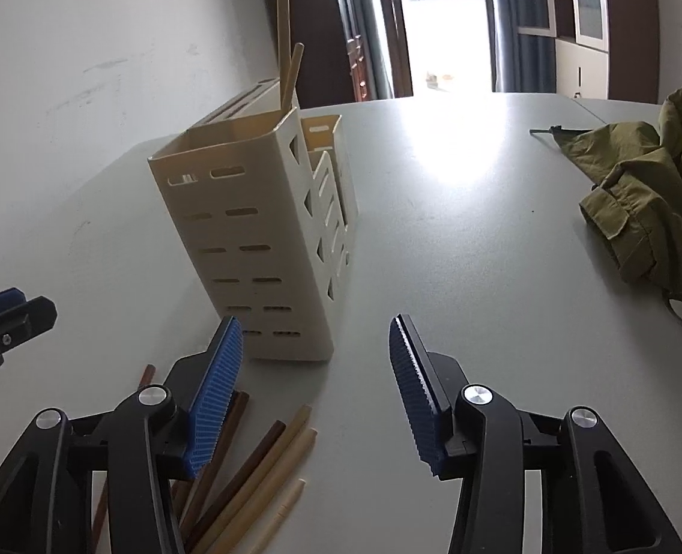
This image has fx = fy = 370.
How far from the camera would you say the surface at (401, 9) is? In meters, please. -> 2.483 m
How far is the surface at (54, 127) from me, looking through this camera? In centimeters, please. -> 66.4 cm
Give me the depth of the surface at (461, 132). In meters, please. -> 0.545 m
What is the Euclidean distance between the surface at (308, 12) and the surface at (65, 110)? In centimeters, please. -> 163.1 cm
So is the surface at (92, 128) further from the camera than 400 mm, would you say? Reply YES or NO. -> YES
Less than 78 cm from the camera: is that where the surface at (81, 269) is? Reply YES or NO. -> YES
